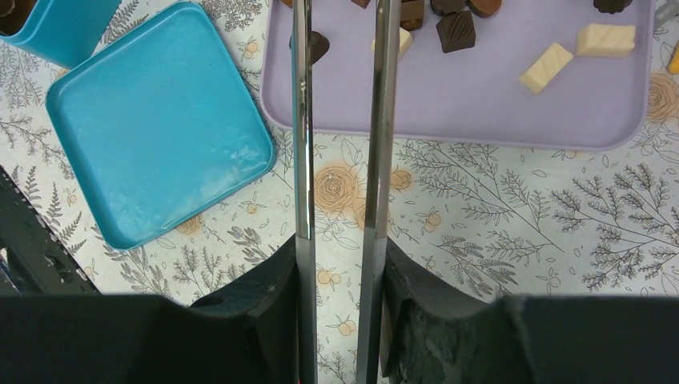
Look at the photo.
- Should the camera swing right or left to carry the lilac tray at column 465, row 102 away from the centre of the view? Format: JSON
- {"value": "left"}
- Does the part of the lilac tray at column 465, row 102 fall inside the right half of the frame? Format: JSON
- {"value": "yes"}
